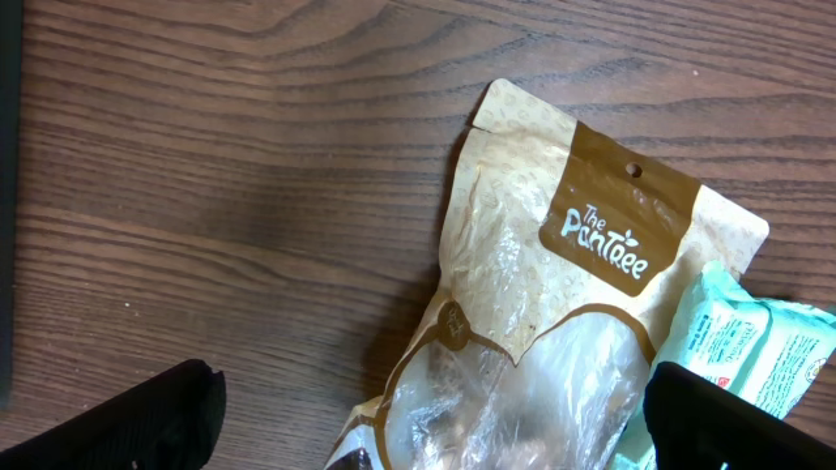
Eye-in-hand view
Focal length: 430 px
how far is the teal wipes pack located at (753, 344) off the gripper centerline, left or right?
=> 145 millimetres to the right
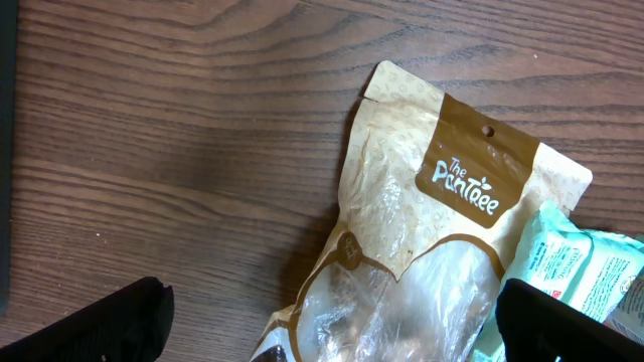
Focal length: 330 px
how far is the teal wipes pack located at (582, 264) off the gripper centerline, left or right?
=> 146 millimetres to the right
